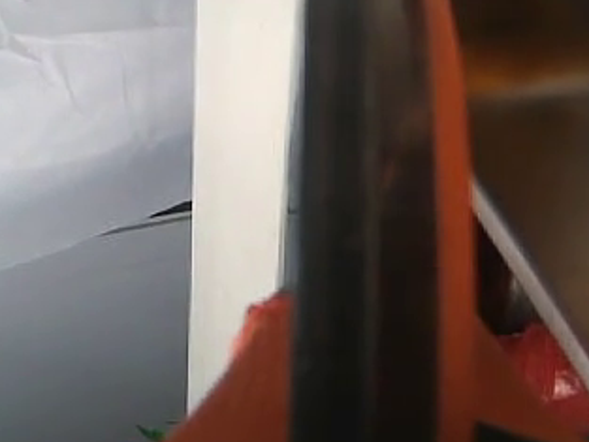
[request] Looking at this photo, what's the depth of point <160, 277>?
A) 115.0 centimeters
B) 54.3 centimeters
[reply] A) 115.0 centimeters
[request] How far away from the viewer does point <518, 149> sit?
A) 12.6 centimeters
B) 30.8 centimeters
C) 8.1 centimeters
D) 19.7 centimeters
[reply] D) 19.7 centimeters
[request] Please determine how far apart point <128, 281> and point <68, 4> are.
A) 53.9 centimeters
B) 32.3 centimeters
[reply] A) 53.9 centimeters
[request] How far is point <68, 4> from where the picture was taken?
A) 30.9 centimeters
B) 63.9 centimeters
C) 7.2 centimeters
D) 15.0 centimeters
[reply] B) 63.9 centimeters
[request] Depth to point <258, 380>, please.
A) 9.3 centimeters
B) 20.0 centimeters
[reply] A) 9.3 centimeters
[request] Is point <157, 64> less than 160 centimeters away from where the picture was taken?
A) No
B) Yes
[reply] B) Yes
